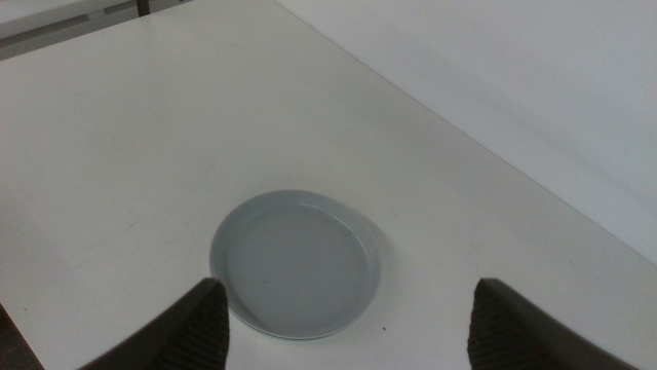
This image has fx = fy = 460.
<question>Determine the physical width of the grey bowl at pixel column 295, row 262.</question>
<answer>0.186 meters or so.</answer>
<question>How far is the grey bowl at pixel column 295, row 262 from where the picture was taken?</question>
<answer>It's 0.524 meters away.</answer>
